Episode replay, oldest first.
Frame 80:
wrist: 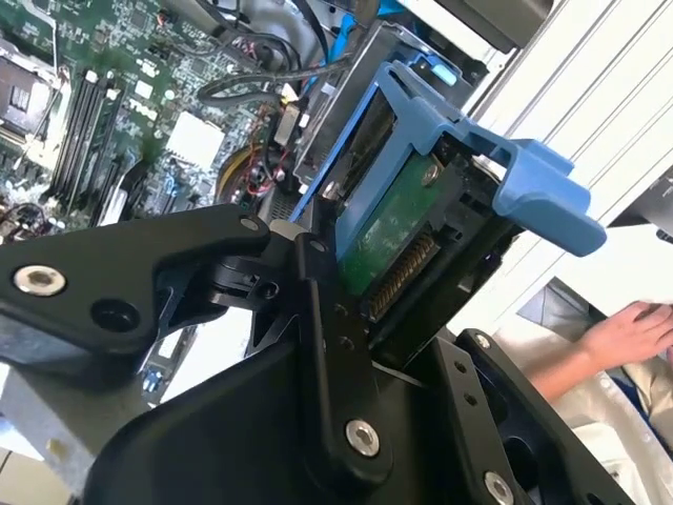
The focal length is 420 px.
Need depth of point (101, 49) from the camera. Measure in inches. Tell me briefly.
14.5 in from the camera.
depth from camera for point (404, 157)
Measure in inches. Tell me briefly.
I'd say 4.5 in.
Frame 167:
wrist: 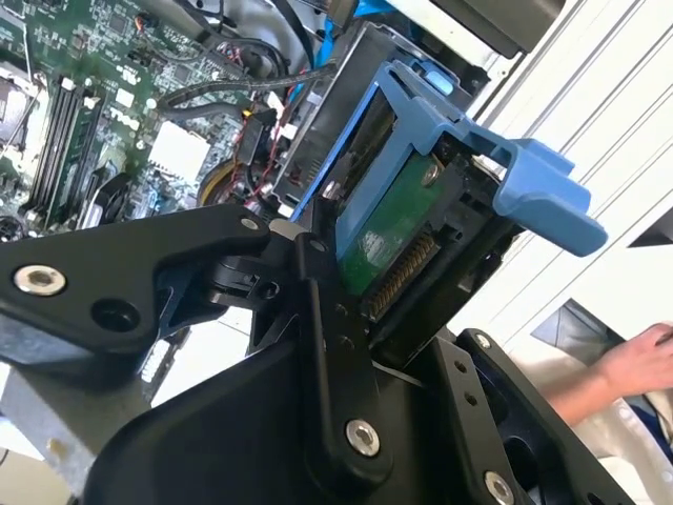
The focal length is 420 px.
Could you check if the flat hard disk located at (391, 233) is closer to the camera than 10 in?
Yes.
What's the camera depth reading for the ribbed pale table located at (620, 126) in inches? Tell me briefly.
Somewhere near 14.8 in.
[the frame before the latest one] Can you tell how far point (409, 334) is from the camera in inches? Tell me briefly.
It's 4.1 in away.
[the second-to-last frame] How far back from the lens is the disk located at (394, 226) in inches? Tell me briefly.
Approximately 4.2 in.
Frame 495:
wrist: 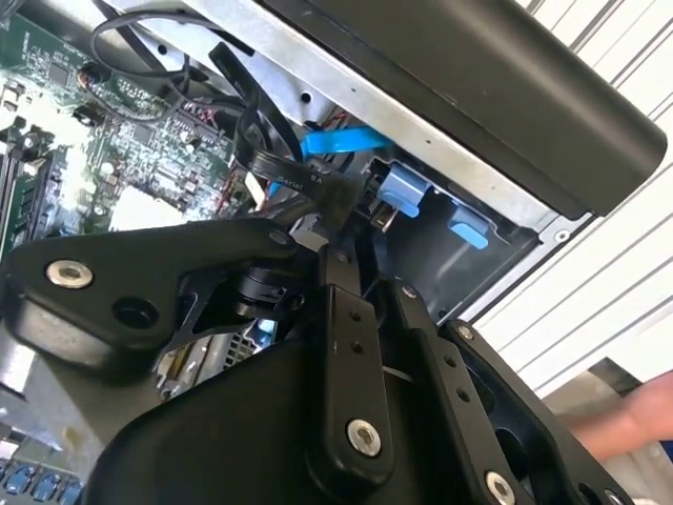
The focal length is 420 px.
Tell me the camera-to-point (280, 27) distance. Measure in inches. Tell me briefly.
Looks like 4.5 in.
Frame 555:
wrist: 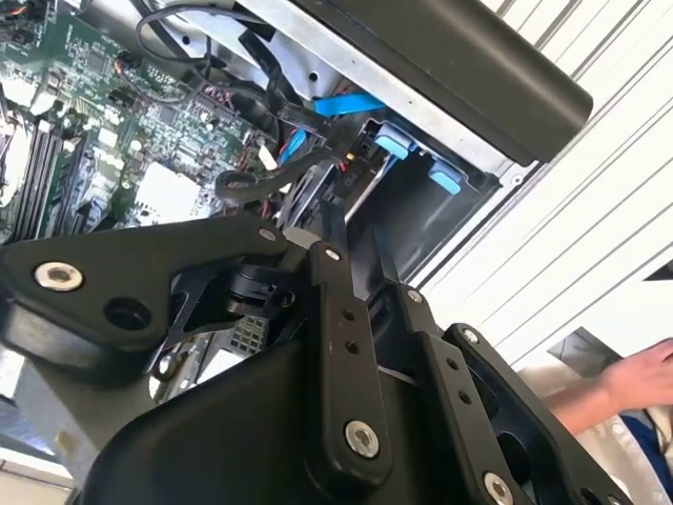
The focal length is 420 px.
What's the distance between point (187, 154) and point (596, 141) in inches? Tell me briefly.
About 13.4 in apart.
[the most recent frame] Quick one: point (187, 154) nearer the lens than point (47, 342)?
No.
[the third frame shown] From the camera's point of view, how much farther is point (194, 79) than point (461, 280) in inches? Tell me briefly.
3.1 in more distance.
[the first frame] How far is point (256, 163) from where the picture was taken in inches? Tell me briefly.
14.3 in or so.
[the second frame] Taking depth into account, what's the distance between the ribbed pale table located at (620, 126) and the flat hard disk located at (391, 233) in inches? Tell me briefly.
Approximately 15.0 in.
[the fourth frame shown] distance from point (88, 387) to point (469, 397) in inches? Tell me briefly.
2.8 in or so.
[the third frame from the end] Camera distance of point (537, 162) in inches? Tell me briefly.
3.3 in or so.
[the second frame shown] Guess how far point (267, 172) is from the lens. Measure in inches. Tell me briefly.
Point (267, 172) sits about 12.9 in away.
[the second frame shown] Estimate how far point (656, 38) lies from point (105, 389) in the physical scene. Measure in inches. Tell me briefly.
Around 17.9 in, point to point.
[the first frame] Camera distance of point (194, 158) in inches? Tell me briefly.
Somewhere near 16.4 in.
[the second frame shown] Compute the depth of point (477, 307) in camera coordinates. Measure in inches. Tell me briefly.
It's 19.1 in away.
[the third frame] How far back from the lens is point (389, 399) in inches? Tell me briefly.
3.4 in, roughly.
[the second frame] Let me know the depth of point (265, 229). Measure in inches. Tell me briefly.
4.3 in, roughly.
